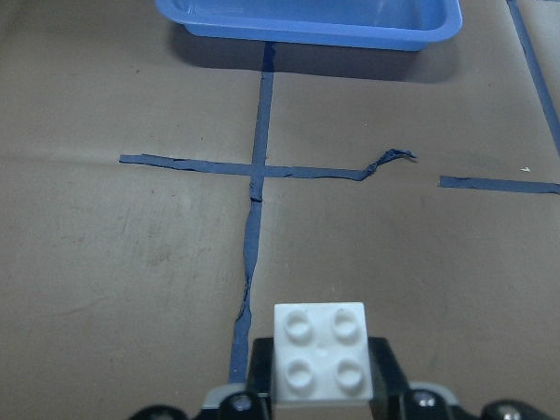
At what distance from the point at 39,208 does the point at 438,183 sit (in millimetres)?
283

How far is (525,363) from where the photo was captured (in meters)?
0.254

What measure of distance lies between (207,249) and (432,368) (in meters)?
0.156

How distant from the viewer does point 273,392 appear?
13.6 cm

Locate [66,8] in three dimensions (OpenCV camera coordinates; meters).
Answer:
(-0.202, -0.191, 0.412)

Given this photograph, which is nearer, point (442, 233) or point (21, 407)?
point (21, 407)

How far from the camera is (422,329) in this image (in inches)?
10.35

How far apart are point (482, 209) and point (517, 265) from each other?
0.045 meters

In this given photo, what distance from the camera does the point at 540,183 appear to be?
1.047 ft

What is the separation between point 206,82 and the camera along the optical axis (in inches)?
14.36

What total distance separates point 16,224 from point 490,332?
315 millimetres

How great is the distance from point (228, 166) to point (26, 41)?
231mm

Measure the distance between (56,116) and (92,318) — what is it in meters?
0.172

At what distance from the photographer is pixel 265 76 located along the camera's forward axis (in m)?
0.369

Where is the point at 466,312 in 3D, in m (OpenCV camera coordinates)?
(0.117, 0.064, 0.269)

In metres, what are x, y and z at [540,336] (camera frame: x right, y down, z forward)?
(0.160, 0.078, 0.262)

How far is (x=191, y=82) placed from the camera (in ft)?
1.195

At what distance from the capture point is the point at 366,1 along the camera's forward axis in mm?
428

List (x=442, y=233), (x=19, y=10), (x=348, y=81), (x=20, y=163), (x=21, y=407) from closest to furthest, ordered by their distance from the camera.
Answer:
(x=21, y=407), (x=442, y=233), (x=20, y=163), (x=348, y=81), (x=19, y=10)

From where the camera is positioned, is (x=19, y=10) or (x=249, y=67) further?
(x=19, y=10)

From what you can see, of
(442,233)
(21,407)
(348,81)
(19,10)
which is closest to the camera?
(21,407)

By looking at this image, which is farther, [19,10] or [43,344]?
[19,10]

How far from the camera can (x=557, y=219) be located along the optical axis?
11.98 inches
